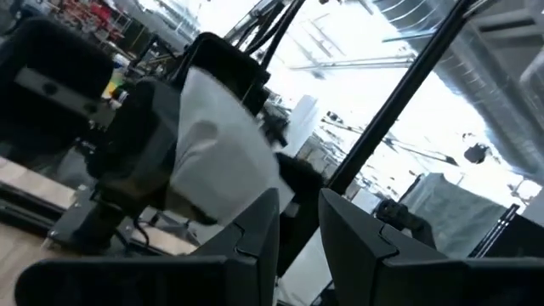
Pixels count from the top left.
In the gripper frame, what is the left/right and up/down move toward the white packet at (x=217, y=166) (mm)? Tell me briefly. Correction is 29 millimeters left and 21 millimeters up.
